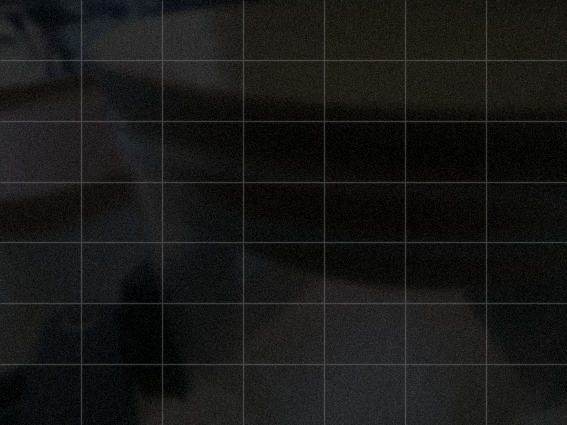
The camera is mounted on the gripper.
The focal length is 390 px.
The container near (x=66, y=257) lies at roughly 155 mm from the camera.
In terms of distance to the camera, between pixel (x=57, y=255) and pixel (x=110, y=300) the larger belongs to pixel (x=110, y=300).
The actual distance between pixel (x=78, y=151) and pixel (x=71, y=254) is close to 55 mm.
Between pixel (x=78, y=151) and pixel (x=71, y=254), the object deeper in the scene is pixel (x=78, y=151).
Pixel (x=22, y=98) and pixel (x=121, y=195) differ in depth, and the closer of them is pixel (x=121, y=195).
